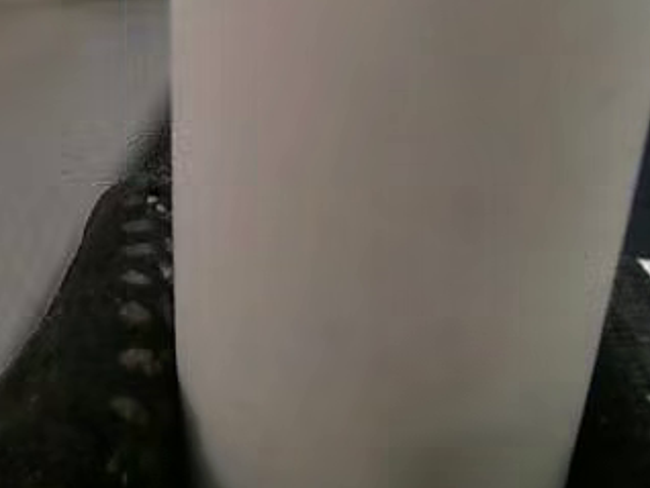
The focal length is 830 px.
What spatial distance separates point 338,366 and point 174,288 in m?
0.014

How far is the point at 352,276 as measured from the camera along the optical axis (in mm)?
53

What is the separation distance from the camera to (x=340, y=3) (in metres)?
0.049

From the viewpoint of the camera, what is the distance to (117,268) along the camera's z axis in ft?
0.217

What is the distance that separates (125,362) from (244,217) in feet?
0.051

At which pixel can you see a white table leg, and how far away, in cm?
[442, 72], 4.9 cm

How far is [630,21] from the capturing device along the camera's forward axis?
0.052m

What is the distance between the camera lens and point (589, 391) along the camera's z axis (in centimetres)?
6.7

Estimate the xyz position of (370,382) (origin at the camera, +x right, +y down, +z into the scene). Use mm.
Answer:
(3, 9, 55)

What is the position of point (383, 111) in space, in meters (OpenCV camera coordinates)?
(0.004, -0.008, 0.050)

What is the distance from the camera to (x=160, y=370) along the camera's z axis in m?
0.062

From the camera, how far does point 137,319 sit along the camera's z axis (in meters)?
0.063

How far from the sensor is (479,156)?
0.051 meters
